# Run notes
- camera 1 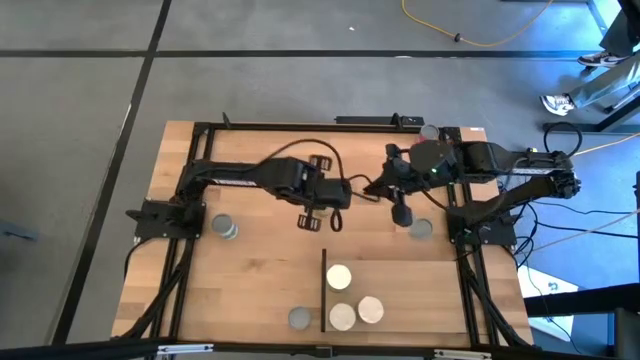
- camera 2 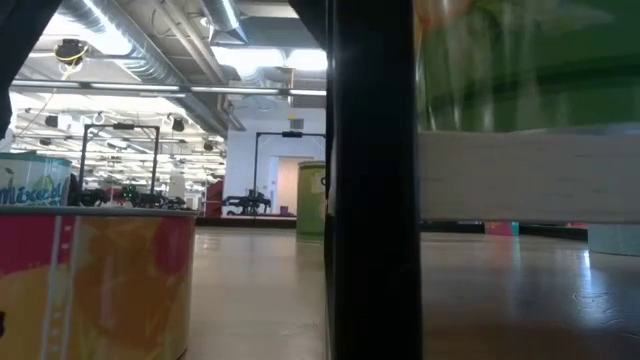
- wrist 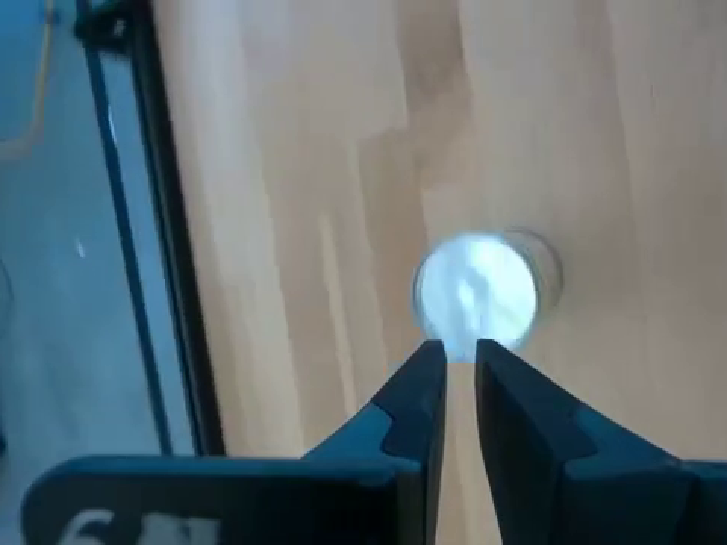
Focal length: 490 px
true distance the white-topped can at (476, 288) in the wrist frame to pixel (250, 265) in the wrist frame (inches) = 10
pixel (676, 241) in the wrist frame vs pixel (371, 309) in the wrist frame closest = pixel (676, 241) in the wrist frame
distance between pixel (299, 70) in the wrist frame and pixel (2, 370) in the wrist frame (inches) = 99
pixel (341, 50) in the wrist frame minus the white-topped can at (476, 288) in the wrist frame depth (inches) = 5
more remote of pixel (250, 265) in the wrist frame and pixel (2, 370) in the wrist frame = pixel (2, 370) in the wrist frame
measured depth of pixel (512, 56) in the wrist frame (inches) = 13
